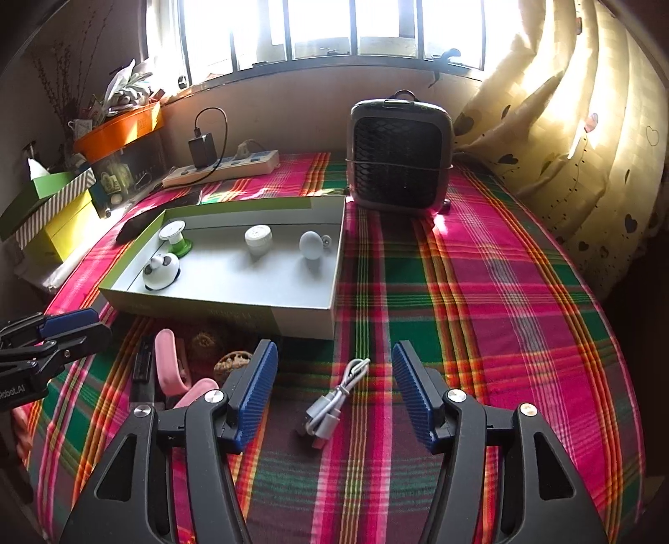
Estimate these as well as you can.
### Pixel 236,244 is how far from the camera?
Looks like 0.265 m.

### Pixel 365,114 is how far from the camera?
Looks like 0.225 m.

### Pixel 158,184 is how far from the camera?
Looks like 0.483 m.

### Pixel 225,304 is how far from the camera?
Looks like 0.160 m.

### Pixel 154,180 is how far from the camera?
Looks like 0.528 m.

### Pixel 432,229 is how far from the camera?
Looks like 0.266 m.

